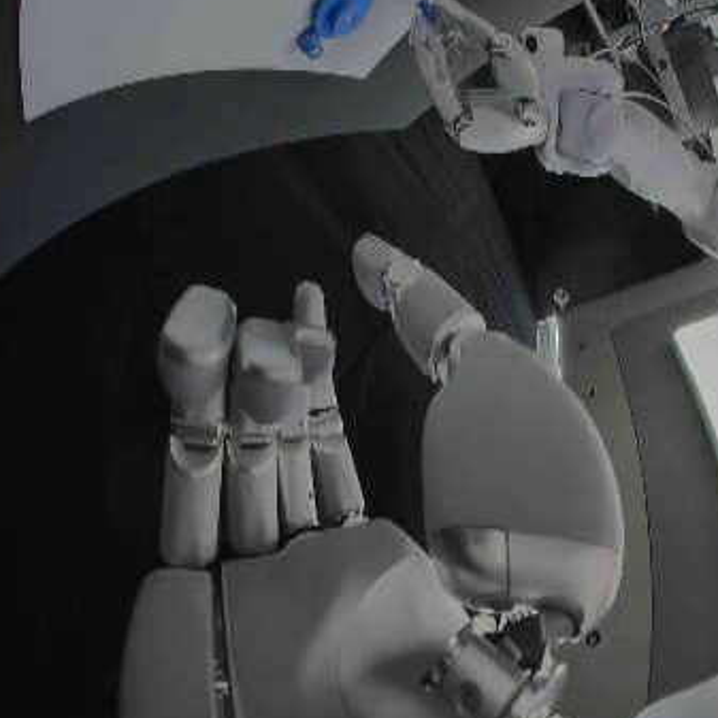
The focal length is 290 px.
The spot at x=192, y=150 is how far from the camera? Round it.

Approximately 0.25 meters.

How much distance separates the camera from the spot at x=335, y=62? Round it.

I'd estimate 0.27 meters.

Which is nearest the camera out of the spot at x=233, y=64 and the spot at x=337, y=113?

The spot at x=233, y=64 is closest.

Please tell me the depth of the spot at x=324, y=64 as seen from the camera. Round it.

I'd estimate 0.27 meters.

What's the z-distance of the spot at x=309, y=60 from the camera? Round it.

Estimated at 0.24 meters.

